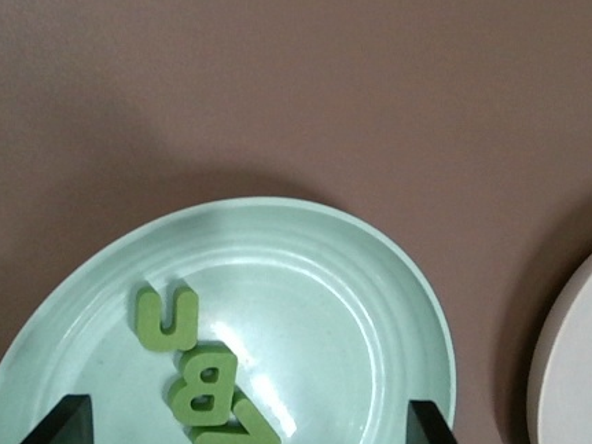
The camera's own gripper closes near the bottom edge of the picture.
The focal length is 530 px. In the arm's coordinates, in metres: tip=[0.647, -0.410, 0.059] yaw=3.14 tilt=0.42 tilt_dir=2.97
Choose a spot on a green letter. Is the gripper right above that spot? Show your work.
Green letter: pixel (180, 337)
Where the gripper would land: (205, 362)
Error right in the picture ≈ -0.009 m
Error up in the picture ≈ 0.012 m
Picture right, in the arm's axes = (cos(yaw), sin(yaw)) = (cos(3.14), sin(3.14)) = (-1.000, 0.002)
Picture up, in the arm's axes = (-sin(yaw), cos(yaw)) = (-0.002, -1.000)
Move = error right · picture right + error up · picture up = -0.009 · (-1.000, 0.002) + 0.012 · (-0.002, -1.000) = (0.009, -0.012) m
New position = tip + move = (0.647, -0.410) + (0.009, -0.012) = (0.656, -0.422) m
Distance to move = √(0.009² + (-0.012)²) = 0.015 m
Lined up (within 0.02 m)? 0.015 < 0.02, so yes
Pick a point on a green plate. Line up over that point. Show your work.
Green plate: pixel (330, 319)
Where the gripper would land: (205, 362)
Error right in the picture ≈ 0.059 m
Error up in the picture ≈ 0.007 m
Picture right, in the arm's axes = (cos(yaw), sin(yaw)) = (cos(3.14), sin(3.14)) = (-1.000, 0.002)
Picture up, in the arm's axes = (-sin(yaw), cos(yaw)) = (-0.002, -1.000)
Move = error right · picture right + error up · picture up = 0.059 · (-1.000, 0.002) + 0.007 · (-0.002, -1.000) = (-0.059, -0.007) m
New position = tip + move = (0.647, -0.410) + (-0.059, -0.007) = (0.588, -0.417) m
Distance to move = √((-0.059)² + (-0.007)²) = 0.059 m
Lined up to begin with (within 0.02 m)? 0.059 ≥ 0.02, so no
